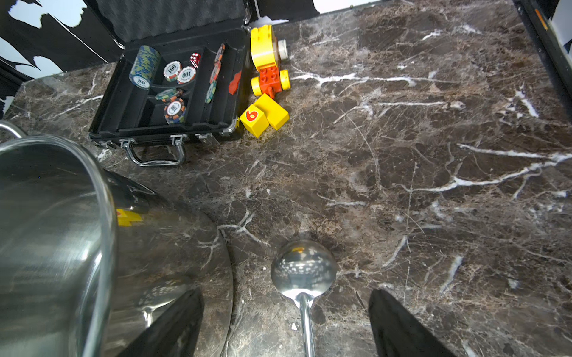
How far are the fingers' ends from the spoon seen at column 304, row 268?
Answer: 11.8 cm.
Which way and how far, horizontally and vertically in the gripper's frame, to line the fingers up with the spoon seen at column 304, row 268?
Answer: Right by 2.1 cm, down by 7.8 cm.
